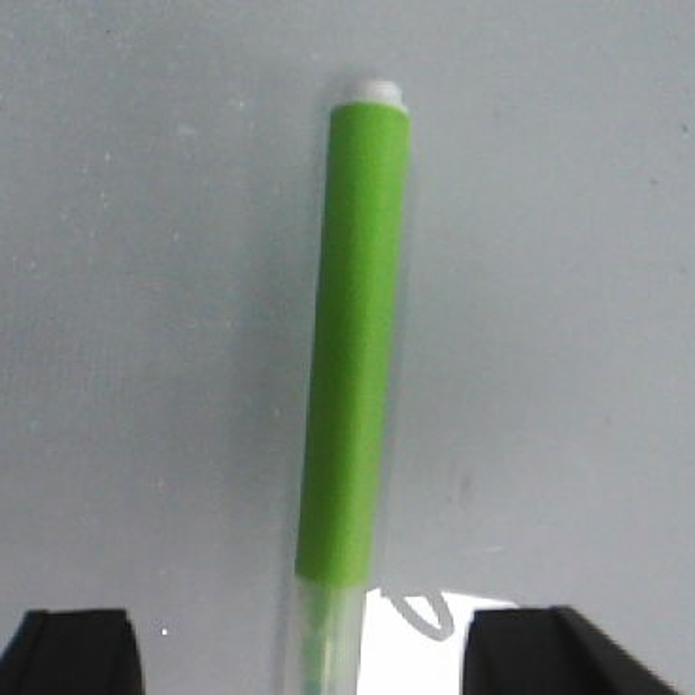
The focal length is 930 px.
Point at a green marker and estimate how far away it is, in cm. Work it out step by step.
Pixel: (371, 127)
Edge pixels: (308, 418), (381, 424)
Size in the image = √((381 − 308)² + (424 − 418)²) = 73 px
True size ≈ 1.6 cm
Distance = focal length × true size / size in the image = 930 × 1.6 / 73 = 20.4 cm
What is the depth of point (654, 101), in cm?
19.8
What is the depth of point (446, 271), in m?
0.200
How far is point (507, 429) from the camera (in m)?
0.202
